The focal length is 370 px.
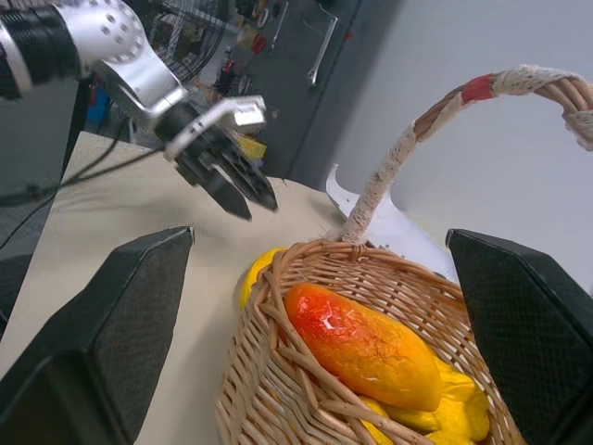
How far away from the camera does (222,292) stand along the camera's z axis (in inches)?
14.31

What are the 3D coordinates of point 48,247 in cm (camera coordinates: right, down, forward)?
(-21.7, 2.3, 32.1)

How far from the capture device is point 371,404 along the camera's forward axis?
0.227 m

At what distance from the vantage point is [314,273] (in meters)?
0.295

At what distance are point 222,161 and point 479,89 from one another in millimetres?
212

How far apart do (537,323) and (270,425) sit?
153mm

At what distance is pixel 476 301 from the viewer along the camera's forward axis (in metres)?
0.087

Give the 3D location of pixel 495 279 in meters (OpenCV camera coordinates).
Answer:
(0.044, 0.013, 0.079)

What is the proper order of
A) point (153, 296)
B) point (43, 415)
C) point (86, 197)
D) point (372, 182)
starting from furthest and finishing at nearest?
1. point (86, 197)
2. point (372, 182)
3. point (153, 296)
4. point (43, 415)

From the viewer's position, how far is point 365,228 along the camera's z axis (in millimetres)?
304

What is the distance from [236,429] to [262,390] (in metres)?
0.038

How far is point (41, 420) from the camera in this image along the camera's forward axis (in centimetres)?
4.9

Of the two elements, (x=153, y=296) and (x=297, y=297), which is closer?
(x=153, y=296)

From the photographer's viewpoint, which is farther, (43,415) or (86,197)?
(86,197)

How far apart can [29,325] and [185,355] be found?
0.109 m

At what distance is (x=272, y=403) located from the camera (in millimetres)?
178

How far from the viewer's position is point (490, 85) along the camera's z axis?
0.719 feet

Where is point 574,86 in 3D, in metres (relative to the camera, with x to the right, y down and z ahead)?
(0.141, -0.067, 0.179)

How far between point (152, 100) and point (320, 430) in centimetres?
28.5

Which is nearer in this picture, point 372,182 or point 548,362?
point 548,362

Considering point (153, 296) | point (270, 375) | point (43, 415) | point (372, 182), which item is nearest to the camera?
point (43, 415)

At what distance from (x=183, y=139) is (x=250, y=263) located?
16.4 cm

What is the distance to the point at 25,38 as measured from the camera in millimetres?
257
